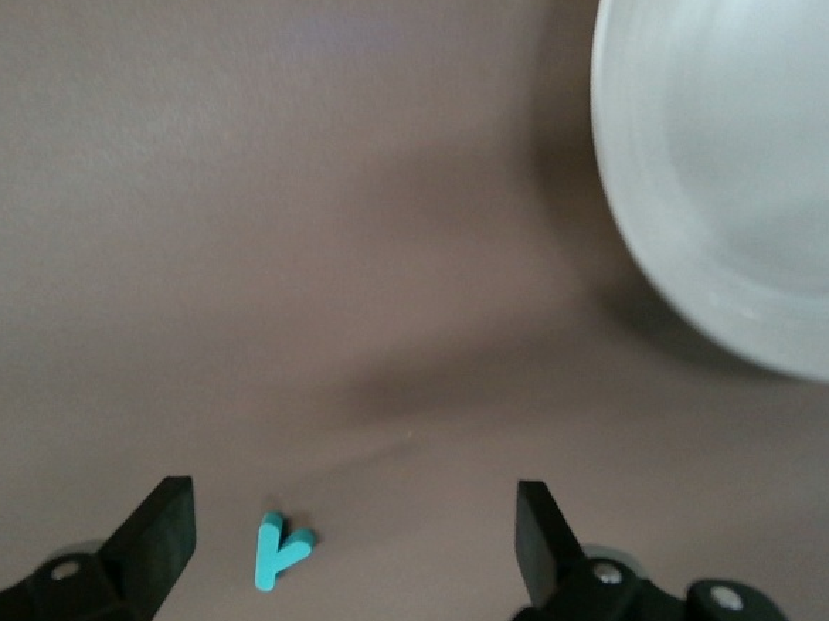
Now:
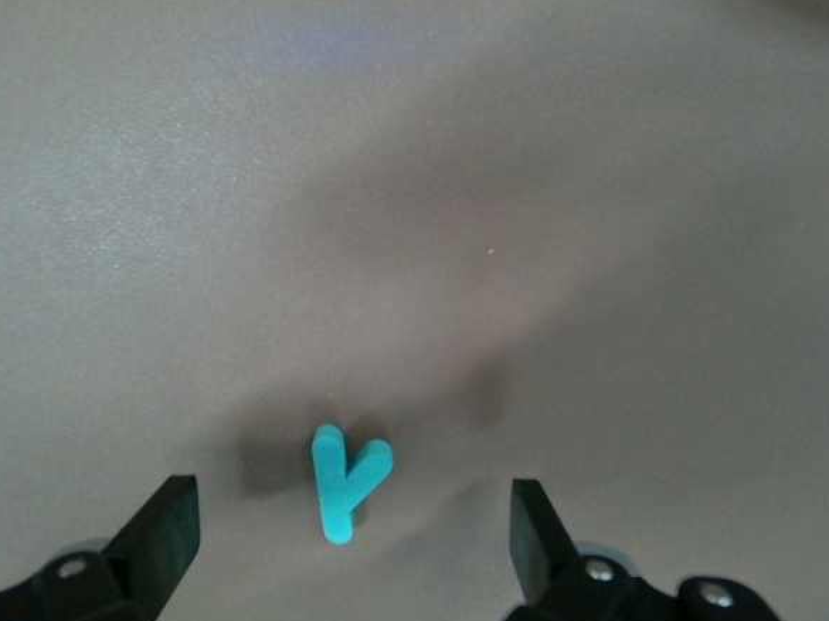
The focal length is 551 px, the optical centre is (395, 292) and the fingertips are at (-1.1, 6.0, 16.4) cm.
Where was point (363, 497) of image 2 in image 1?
[287, 565]
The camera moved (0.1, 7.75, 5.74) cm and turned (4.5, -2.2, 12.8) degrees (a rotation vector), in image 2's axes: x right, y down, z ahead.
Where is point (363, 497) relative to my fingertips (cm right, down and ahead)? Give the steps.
Same point in image 1: (287, 565)
Lens distortion: small
With the camera's turn undone = (287, 565) rotated by (-4.5, 2.2, -12.8) degrees = (375, 635)
Disparity in y = 635 - 497 = 138 px
Pixels from centre = 635 - 292 = 343 px
Depth = (focal length * move down - pixels from centre * move ahead) / disparity = (551 * 7.75 - 343 * 5.74) / 138 = (4270.25 - 1968.82) / 138 = 2301.43 / 138 = 16.7 cm
Right of the camera = (x - centre x) * depth / focal length = (363 - 395) * 16.7 / 551 = -1.0 cm
Down from the camera = (y - centre y) * depth / focal length = (497 - 292) * 16.7 / 551 = 6.2 cm
From the fingertips = (right, down, depth) - fingertips = (-1.0, 6.2, 16.7) - (-1.1, 6.0, 16.4) = (0.1, 0.2, 0.3) cm
Between the fingers? yes
